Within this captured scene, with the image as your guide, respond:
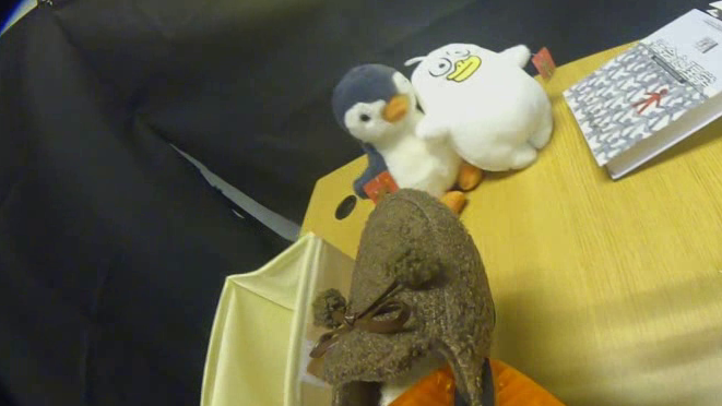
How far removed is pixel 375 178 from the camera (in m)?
0.437

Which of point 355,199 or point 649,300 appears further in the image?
point 355,199

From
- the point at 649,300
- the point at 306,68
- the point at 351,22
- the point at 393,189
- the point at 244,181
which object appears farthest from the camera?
the point at 244,181

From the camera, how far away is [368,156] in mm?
447

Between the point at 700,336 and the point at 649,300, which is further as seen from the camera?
the point at 649,300

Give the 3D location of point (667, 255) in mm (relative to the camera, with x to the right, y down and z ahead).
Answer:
(260, 51, 223)

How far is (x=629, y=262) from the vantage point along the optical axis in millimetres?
250

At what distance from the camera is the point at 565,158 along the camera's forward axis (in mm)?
371

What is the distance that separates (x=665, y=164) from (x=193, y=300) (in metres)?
1.008

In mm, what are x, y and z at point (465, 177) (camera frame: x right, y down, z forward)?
(134, -39, 447)

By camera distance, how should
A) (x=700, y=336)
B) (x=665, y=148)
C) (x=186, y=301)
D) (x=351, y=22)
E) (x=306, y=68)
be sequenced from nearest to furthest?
(x=700, y=336), (x=665, y=148), (x=351, y=22), (x=306, y=68), (x=186, y=301)

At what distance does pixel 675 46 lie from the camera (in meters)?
0.258

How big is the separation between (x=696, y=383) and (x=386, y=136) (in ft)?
1.380

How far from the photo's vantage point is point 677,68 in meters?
0.247

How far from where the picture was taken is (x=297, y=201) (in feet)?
3.459

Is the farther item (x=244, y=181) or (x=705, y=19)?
(x=244, y=181)

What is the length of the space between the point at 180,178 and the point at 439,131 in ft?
2.647

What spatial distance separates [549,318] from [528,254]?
0.085 meters

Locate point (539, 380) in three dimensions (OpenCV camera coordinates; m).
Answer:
(0.149, 0.186, 0.256)

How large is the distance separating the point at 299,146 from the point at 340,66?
0.872 feet

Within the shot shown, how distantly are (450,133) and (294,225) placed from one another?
0.833 meters

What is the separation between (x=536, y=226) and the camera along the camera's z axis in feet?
1.149

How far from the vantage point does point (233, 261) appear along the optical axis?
954mm
